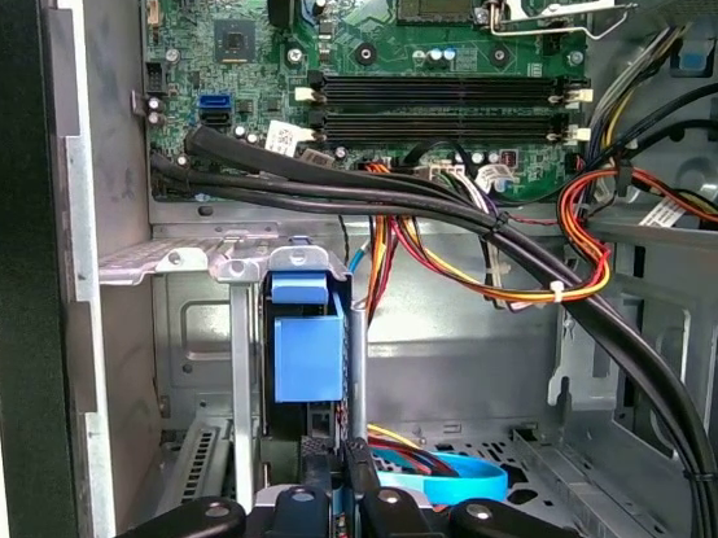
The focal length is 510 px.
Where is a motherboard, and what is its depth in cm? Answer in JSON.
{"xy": [359, 44], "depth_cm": 28.3}
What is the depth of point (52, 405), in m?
0.138
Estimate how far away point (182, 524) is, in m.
0.103
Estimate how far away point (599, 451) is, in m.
0.287
